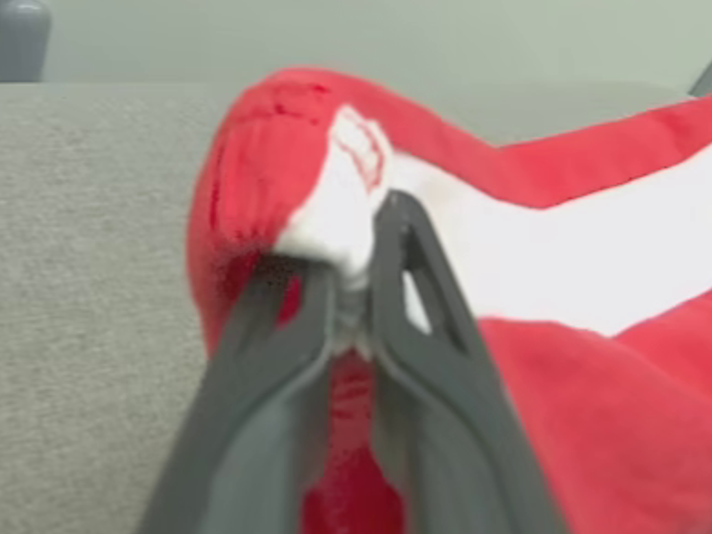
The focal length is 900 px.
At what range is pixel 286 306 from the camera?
85 millimetres

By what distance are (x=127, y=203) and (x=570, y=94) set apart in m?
0.374

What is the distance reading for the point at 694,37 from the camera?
115.1 cm

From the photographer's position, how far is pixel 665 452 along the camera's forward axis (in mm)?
161

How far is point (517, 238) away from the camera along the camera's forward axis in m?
0.163

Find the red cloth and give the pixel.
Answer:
[656,384]

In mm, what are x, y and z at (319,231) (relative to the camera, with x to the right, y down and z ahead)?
(-4, -4, 87)

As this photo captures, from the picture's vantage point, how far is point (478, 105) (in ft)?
1.783

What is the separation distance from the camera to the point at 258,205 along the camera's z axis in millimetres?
89

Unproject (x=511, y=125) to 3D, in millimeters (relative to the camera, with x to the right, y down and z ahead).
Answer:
(92, -85, 526)

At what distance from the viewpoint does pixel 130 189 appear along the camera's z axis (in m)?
0.356

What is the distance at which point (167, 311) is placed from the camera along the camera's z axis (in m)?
0.315

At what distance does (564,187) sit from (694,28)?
1.065 metres

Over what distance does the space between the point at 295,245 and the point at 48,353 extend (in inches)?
8.64
